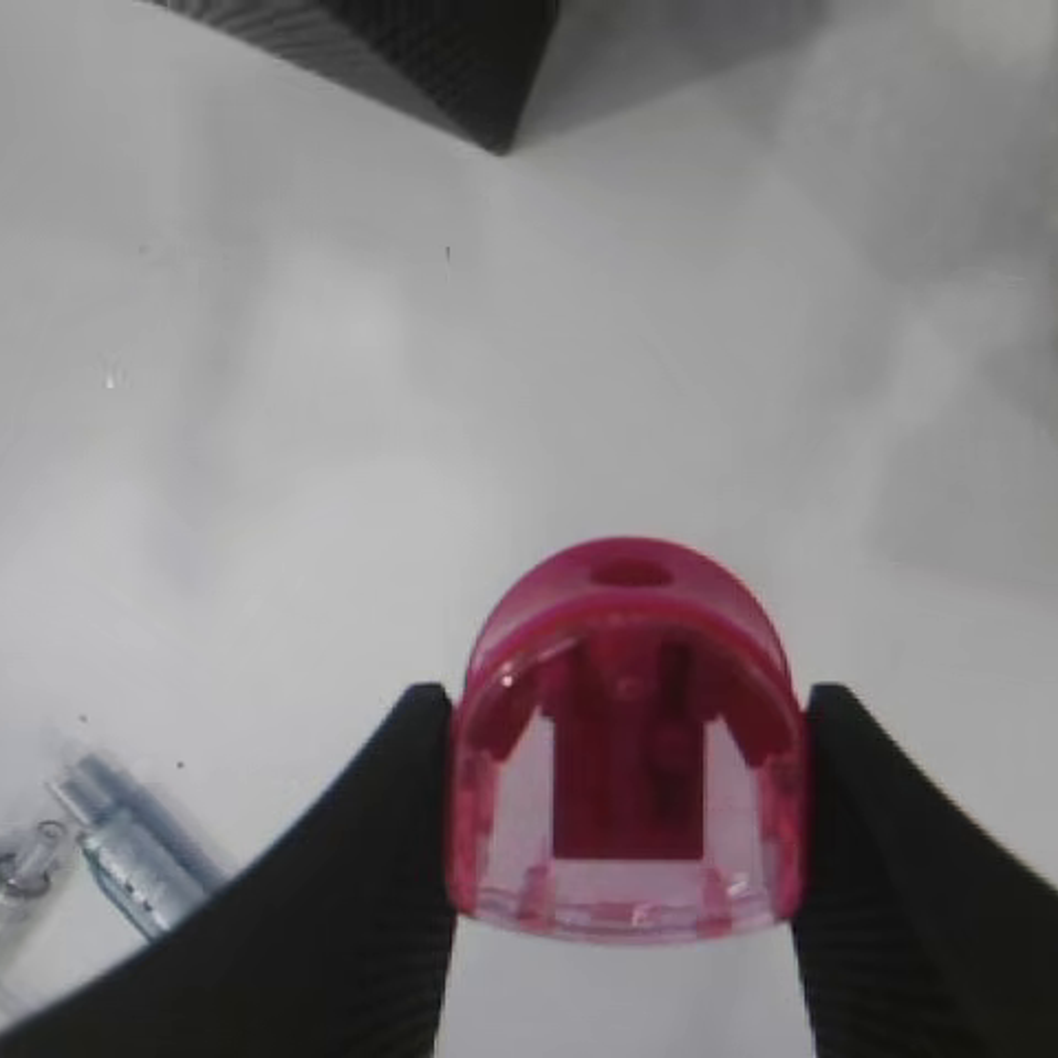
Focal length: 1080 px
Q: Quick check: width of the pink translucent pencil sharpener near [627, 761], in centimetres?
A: about 3.4 centimetres
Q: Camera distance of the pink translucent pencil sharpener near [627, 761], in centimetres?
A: about 10.7 centimetres
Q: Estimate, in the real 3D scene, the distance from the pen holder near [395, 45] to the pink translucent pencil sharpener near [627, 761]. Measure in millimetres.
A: about 82 millimetres
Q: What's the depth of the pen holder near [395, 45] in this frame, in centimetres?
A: about 12.2 centimetres
